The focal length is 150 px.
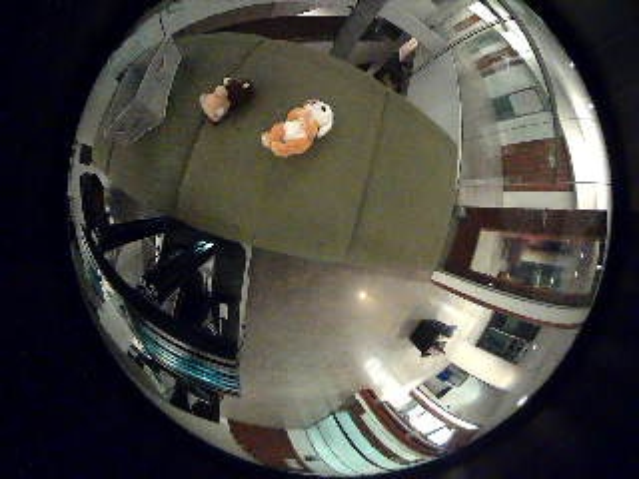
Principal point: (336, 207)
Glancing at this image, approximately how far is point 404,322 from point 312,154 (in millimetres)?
1727

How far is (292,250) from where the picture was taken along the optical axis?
0.41 metres

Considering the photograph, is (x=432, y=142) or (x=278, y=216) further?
(x=432, y=142)

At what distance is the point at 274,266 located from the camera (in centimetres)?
81.5

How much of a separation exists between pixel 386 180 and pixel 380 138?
153 mm

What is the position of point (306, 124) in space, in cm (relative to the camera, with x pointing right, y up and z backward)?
(-7.1, 18.0, -31.6)

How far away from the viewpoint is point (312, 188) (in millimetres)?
419

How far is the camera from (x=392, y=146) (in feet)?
1.69

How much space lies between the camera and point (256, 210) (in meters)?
0.37

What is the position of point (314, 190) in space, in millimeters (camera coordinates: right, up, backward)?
(-65, 35, -421)

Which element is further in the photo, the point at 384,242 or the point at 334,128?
the point at 384,242

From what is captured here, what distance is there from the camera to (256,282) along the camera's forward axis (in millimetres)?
768

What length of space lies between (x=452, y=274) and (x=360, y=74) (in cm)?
171.7

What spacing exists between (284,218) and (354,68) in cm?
62.3

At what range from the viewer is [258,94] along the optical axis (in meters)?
0.35

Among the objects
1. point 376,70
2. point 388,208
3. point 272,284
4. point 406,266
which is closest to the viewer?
point 388,208

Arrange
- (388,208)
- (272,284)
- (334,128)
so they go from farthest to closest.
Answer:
(272,284)
(388,208)
(334,128)

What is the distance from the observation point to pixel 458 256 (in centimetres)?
121.7

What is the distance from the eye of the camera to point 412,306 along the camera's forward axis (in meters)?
1.20

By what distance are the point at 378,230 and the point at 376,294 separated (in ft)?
2.83

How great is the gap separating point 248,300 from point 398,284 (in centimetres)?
116.1

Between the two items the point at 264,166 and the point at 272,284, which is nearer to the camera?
the point at 264,166

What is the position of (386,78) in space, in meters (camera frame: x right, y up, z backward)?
(1.546, 3.906, -3.687)
